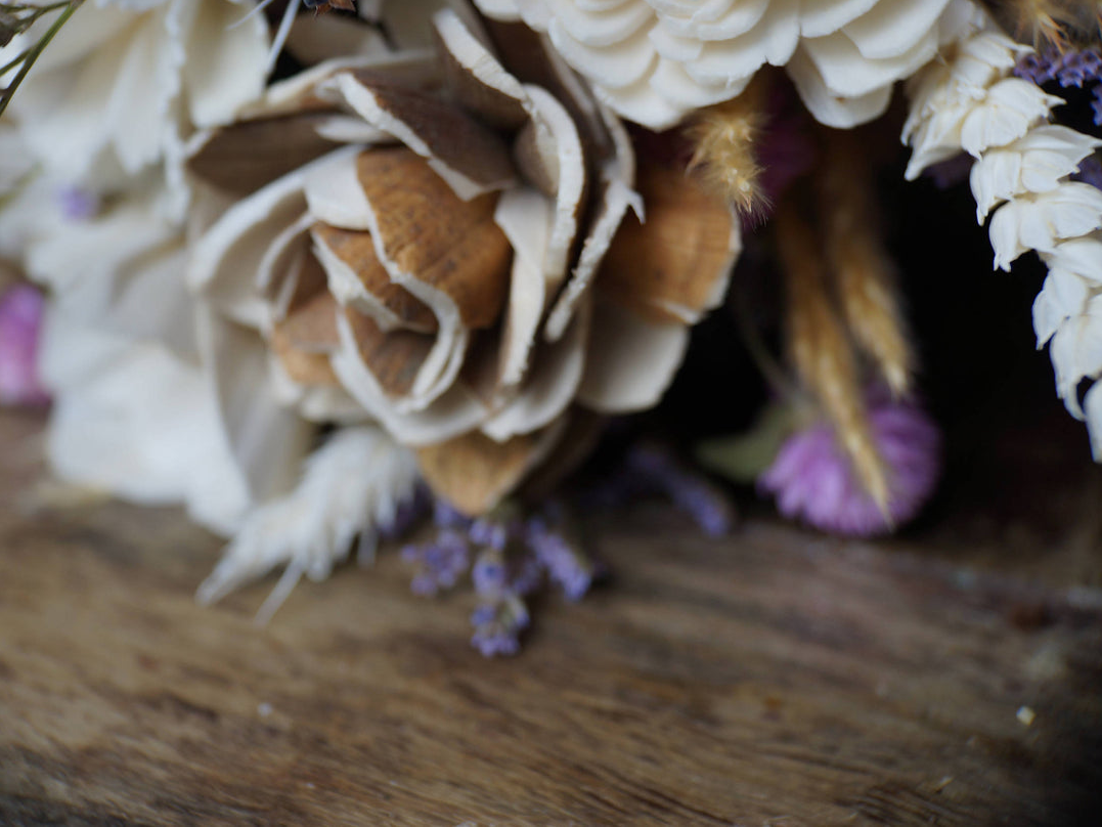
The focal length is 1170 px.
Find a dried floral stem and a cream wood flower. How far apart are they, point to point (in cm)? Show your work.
Dried floral stem: at (826, 348), depth ≈ 13.8 cm
Cream wood flower: at (451, 252), depth ≈ 11.5 cm
Difference across the image ≈ 4.5 cm
Depth difference = 13.8 − 11.5 = 2.3 cm
Total distance = √(difference across the image² + depth difference²) = √(4.5² + 2.3²) = 5.1 cm
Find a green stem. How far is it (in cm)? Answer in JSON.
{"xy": [54, 29], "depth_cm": 10.4}
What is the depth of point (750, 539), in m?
0.153
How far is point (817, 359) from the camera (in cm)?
13.9
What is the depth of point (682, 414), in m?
0.168
